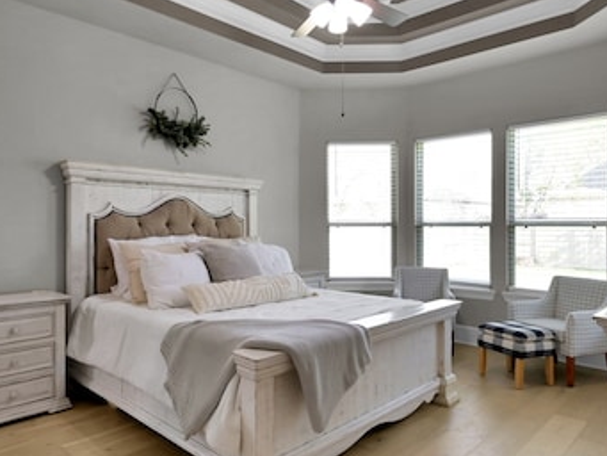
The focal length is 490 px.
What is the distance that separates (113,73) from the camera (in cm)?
354

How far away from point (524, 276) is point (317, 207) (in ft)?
6.79

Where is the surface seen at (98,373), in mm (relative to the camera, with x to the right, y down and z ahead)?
(-1291, 909, 2914)

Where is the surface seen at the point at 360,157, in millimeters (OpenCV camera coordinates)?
(584, -765, 5389)

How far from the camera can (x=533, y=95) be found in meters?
4.68

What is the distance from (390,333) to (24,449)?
2042 mm

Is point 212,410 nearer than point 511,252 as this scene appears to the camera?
Yes

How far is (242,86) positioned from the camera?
4624mm

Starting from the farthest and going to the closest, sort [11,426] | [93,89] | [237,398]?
[93,89] > [11,426] > [237,398]

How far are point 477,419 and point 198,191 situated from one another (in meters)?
2.63

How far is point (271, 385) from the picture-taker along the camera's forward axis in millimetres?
2014

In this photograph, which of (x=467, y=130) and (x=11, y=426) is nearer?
(x=11, y=426)

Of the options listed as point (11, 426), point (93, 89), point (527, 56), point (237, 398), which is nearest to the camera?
point (237, 398)

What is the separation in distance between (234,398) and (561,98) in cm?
399

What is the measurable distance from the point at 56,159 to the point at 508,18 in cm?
372

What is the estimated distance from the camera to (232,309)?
9.47 feet

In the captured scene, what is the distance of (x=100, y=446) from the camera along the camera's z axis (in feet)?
8.19

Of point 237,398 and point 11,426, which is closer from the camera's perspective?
point 237,398

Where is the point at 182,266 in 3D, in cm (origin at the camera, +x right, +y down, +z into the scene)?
(-79, 25, 304)

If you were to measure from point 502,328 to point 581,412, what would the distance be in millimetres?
736

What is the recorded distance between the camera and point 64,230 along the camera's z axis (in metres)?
3.22

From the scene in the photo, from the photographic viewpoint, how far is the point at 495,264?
16.1ft

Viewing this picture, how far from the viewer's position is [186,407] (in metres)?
2.15
